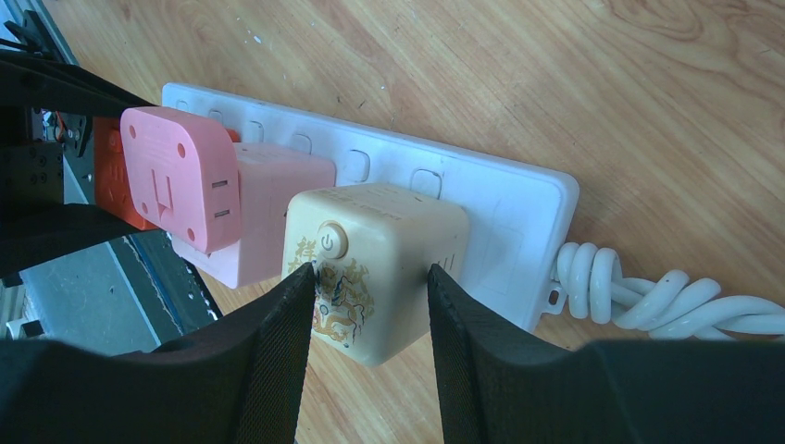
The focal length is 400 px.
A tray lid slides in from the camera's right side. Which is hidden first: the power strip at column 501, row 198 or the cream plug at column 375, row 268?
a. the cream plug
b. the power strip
b
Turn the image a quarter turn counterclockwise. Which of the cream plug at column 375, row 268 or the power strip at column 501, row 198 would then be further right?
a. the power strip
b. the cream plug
b
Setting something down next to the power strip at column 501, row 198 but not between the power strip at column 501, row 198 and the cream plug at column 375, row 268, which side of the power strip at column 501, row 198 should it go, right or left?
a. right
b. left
a
